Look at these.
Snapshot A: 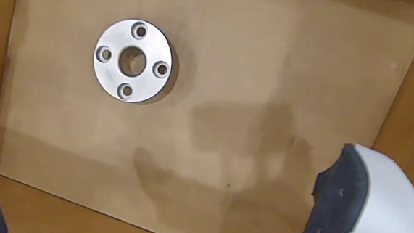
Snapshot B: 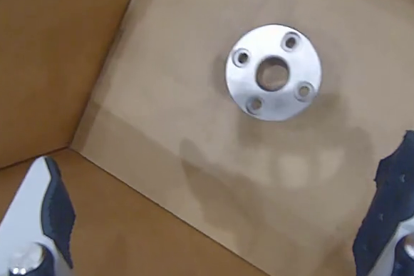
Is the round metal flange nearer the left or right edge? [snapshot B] right
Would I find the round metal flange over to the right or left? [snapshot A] left
